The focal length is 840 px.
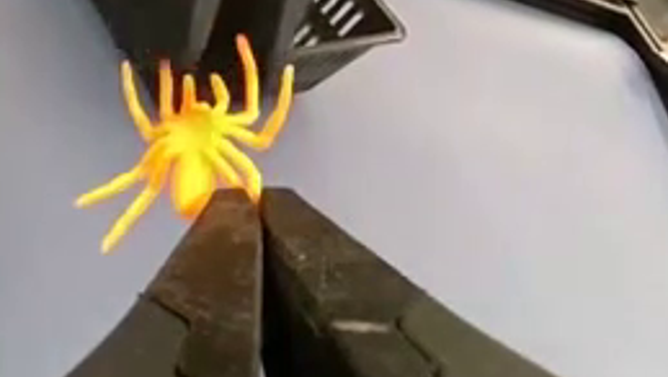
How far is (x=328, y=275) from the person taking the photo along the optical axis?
82mm

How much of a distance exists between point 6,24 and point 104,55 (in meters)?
0.042

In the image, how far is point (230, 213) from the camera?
0.316 ft

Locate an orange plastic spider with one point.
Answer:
(189, 153)

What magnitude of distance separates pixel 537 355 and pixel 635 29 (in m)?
0.332

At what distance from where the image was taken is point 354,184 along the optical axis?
0.376 meters

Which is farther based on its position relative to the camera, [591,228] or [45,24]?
[591,228]

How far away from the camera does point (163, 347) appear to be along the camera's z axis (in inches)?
2.60

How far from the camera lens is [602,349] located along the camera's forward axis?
1.345 ft

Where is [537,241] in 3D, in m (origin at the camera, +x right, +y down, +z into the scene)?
(0.094, 0.024, 0.430)

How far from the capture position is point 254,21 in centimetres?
13.0

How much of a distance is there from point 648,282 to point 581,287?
2.10 inches

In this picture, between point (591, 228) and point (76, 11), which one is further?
point (591, 228)

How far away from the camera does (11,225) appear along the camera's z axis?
10.24 inches

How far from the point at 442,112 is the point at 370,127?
0.059 metres

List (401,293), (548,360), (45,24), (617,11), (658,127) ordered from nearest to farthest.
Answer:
(401,293) < (45,24) < (548,360) < (658,127) < (617,11)

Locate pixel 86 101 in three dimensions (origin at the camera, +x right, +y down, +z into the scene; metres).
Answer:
(-0.094, -0.032, 0.308)

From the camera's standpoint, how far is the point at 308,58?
0.326m
